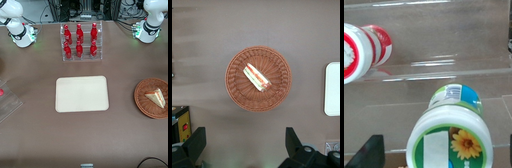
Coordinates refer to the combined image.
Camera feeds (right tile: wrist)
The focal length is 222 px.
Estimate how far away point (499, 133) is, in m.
0.220
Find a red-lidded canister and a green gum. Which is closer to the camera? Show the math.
Red-lidded canister: at (344, 52), depth ~ 18.8 cm
Green gum: at (450, 145), depth ~ 13.3 cm
Comparison: 13.3 < 18.8
Closer: green gum
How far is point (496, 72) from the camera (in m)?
0.214
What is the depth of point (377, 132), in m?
0.226
